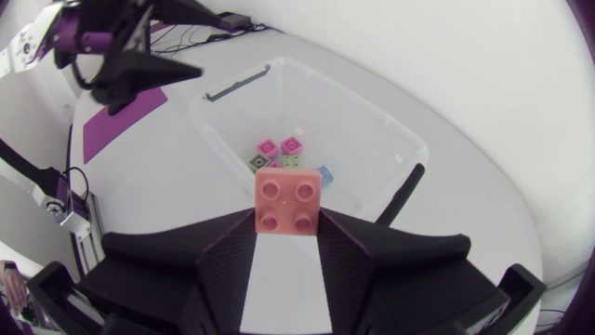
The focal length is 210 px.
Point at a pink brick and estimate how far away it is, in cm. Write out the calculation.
Location: (288, 186)
Opposite edges: (255, 199), (319, 203)
Span in pixels = sqrt((319 - 255)**2 + (203 - 199)**2) = 64 px
Real span ~ 2.9 cm
Distance from the camera = focal length * real span / span in pixels = 210 * 2.9 / 64 = 9.5 cm
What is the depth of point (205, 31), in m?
0.896
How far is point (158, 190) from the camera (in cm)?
37.8
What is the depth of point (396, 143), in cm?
25.4
